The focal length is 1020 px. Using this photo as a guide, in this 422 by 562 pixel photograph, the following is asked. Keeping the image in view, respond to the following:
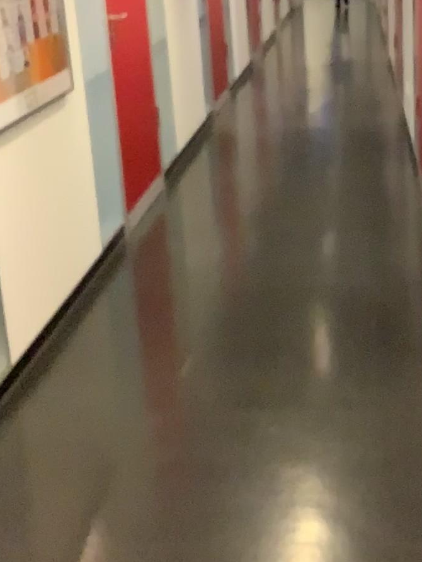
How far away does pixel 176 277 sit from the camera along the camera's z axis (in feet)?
14.4

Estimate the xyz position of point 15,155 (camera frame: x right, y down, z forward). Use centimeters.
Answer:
(-65, -42, 342)

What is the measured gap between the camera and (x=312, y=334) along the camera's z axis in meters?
3.70

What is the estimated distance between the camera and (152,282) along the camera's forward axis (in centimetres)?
436

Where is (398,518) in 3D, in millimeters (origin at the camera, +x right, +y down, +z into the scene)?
(463, 588, 2532)

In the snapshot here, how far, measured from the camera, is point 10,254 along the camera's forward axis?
11.1ft

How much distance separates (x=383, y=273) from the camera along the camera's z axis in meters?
4.25

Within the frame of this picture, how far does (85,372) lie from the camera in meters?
3.52

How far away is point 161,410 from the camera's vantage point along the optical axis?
10.6ft

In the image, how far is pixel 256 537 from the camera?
8.23ft

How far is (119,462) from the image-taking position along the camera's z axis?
9.60 ft
